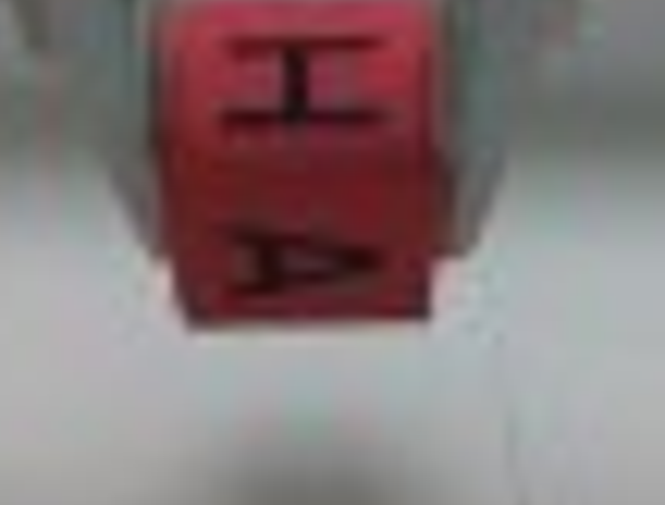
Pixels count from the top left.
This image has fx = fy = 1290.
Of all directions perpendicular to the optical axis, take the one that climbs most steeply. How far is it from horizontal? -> around 35 degrees
